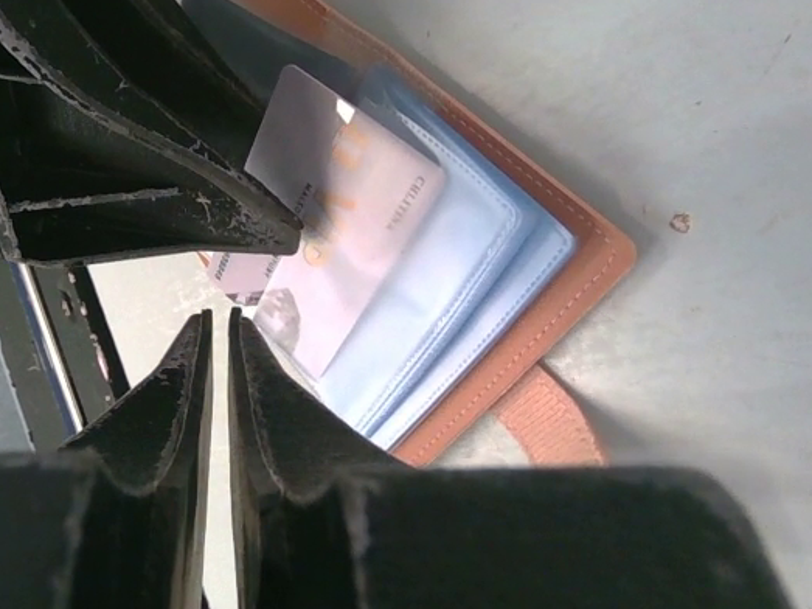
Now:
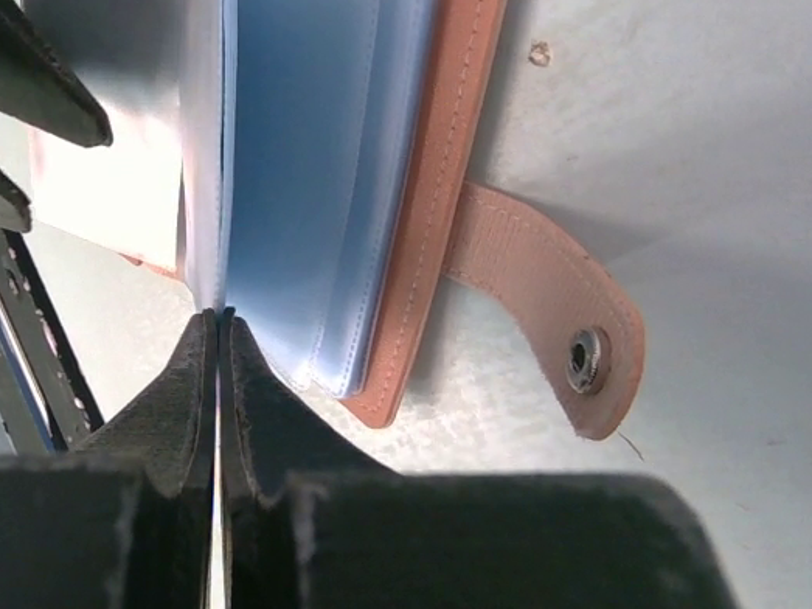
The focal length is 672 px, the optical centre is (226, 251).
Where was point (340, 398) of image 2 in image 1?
hidden
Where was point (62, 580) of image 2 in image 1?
on the gripper
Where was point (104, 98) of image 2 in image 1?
hidden
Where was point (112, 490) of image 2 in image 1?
on the gripper
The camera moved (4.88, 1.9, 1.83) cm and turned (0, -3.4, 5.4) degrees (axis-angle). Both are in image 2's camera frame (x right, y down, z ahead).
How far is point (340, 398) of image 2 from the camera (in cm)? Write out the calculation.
Same point in image 1: hidden, so can't triangulate
Depth ~ 15.9 cm
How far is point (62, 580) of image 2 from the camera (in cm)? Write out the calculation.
Same point in image 1: it moves with the camera, so can't triangulate
Depth ~ 3.0 cm
